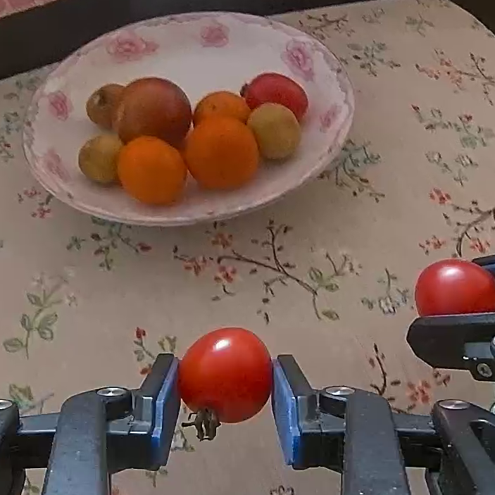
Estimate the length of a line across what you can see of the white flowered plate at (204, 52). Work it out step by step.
True span ~ 17.6 cm
Opposite edges: (23, 144), (353, 93)
Span in the image = sqrt((353 - 23)**2 + (144 - 93)**2) = 334 px
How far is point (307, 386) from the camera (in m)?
0.121
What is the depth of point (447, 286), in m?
0.160
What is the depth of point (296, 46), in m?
0.304
